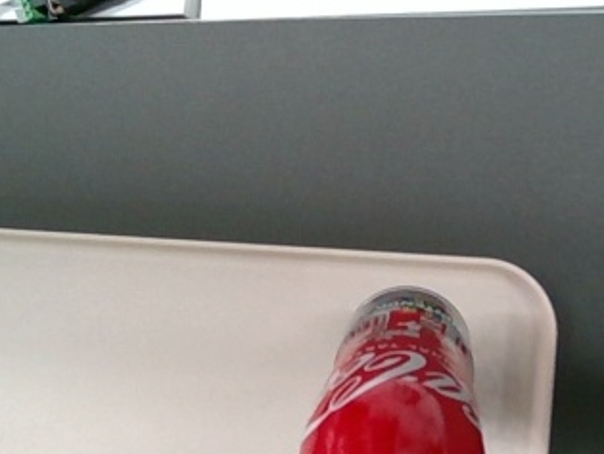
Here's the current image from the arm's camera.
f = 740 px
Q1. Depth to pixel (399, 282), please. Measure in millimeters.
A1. 358 mm

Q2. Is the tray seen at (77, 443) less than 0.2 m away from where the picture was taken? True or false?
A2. false

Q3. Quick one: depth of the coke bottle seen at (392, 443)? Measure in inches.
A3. 7 in

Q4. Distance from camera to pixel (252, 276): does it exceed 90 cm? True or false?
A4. false

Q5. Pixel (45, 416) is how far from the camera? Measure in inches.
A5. 16 in

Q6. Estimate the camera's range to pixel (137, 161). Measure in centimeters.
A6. 42 cm

